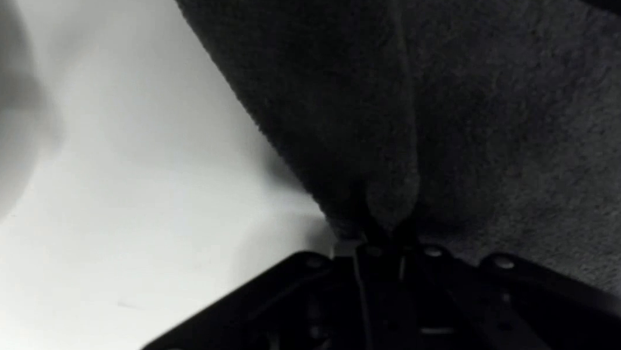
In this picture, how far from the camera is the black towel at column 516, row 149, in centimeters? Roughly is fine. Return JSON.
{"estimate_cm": 16}

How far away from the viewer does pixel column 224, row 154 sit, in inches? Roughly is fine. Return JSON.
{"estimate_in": 7}

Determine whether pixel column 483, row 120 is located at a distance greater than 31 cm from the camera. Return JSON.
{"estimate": false}

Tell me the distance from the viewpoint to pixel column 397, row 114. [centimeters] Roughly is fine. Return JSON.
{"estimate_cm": 16}

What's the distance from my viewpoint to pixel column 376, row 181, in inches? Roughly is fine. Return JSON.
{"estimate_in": 6}

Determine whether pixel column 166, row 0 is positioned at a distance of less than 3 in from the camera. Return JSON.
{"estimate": false}

